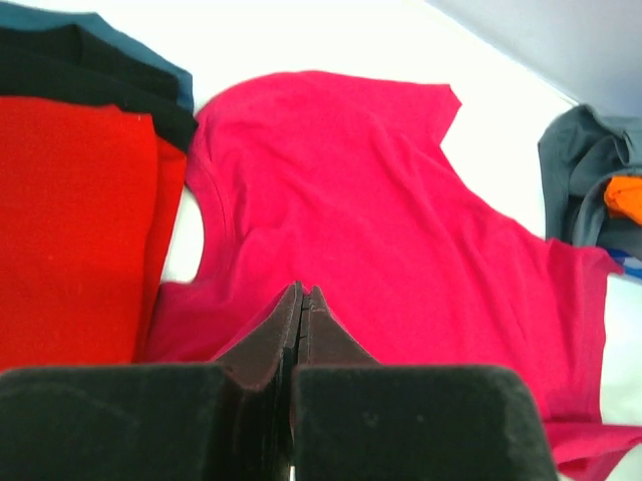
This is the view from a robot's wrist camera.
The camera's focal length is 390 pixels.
dist the folded red t-shirt located at (70, 220) to the spot at (600, 18)? Tell me briefly. approx 55.5 centimetres
Any idea how far the spot at (341, 87) is from the spot at (388, 224)? Tell me briefly. It's about 14.9 centimetres.
Which would the camera see as farther away: the folded red t-shirt located at (70, 220) or the spot at (388, 224)? Tell me briefly. The farther one is the spot at (388, 224).
Distance of the spot at (166, 335) from the lens? Tell me briefly. 30.0 centimetres from the camera.
